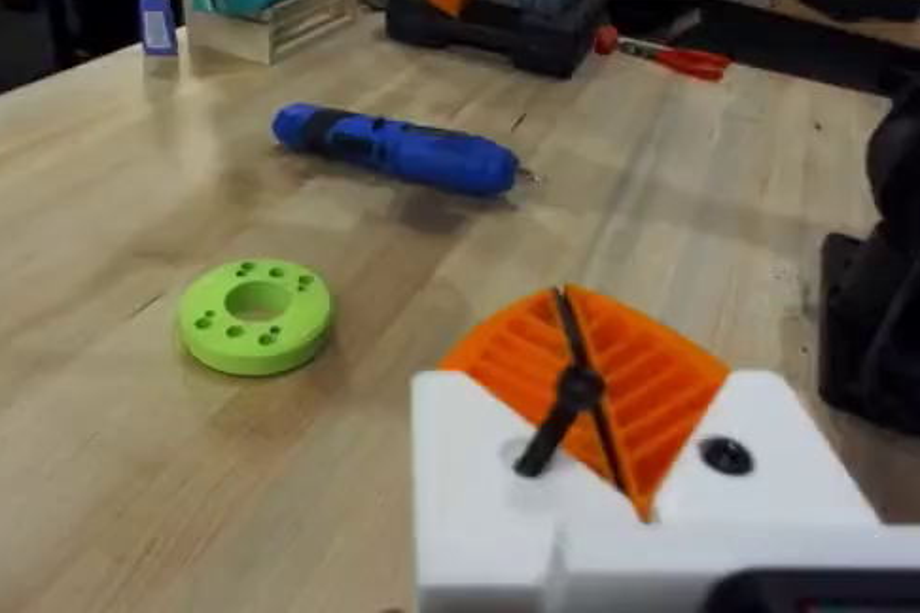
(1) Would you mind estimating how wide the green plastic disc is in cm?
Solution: 8.6
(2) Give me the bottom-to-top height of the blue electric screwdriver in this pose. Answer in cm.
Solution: 4.3
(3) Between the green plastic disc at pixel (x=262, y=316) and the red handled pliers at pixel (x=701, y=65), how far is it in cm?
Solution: 67.5
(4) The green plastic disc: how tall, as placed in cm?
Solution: 2.1
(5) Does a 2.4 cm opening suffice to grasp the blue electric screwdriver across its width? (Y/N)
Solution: N.
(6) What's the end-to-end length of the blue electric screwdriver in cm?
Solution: 22.7
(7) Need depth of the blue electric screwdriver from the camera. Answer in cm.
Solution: 53.7
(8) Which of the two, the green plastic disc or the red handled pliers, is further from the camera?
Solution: red handled pliers
